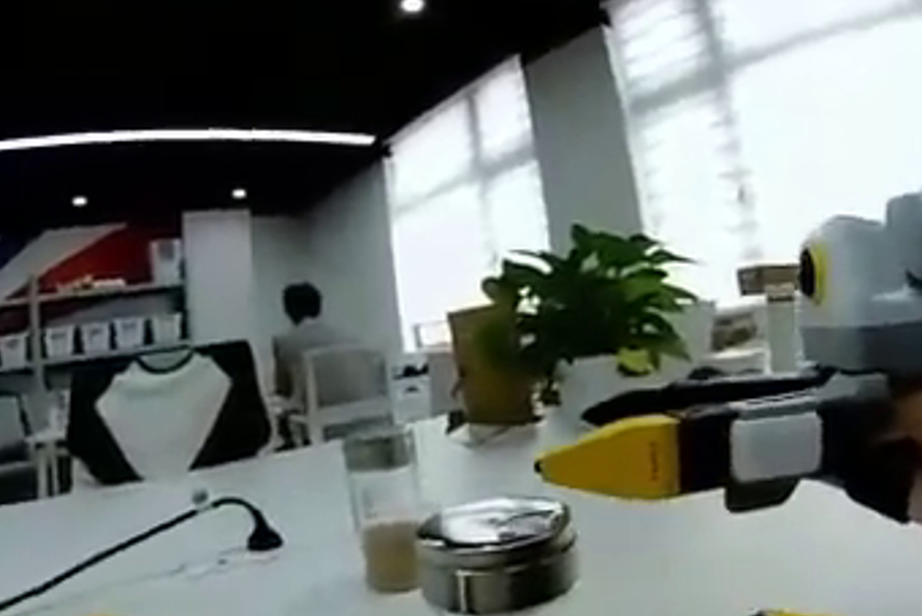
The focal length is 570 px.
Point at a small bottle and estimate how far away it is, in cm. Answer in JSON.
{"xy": [386, 500], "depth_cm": 41.2}
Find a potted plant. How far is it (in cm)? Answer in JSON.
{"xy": [584, 326], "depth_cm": 97.1}
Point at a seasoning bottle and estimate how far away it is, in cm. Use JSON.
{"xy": [500, 554], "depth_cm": 16.1}
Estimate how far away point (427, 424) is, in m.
1.337
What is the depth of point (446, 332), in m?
4.127
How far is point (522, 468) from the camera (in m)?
0.774
